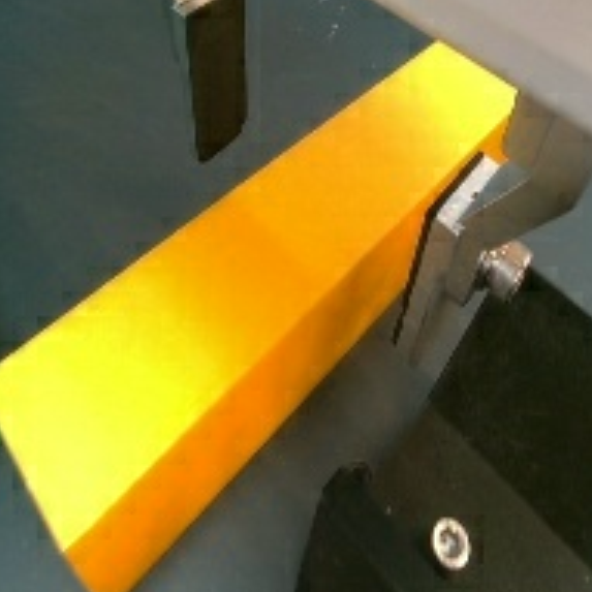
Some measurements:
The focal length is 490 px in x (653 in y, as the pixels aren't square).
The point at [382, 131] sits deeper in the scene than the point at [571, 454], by 0.030 metres.
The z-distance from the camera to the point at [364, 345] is 0.162 metres.
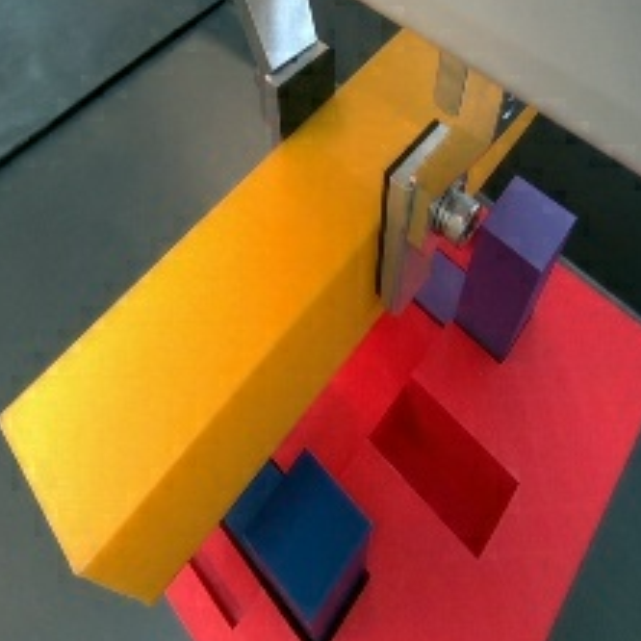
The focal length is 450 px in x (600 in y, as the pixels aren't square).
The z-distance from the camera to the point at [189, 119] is 0.398 metres.
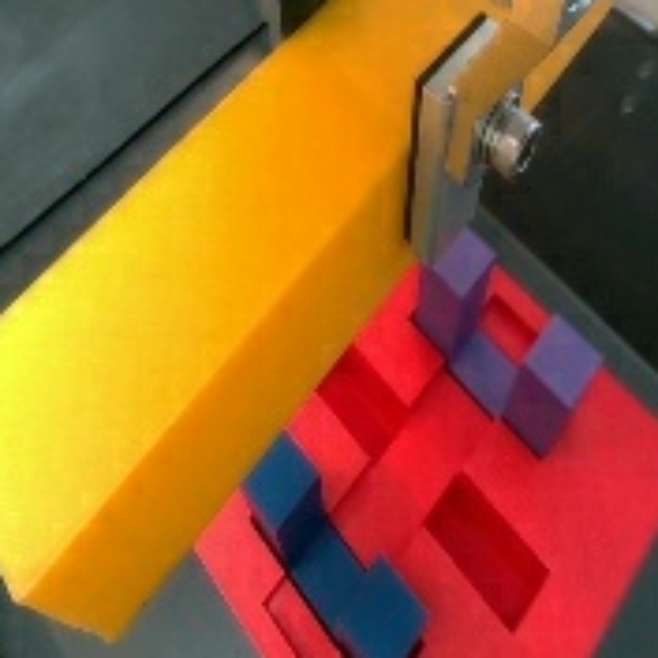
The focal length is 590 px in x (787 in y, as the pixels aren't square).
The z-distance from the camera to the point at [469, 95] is 0.113 metres.
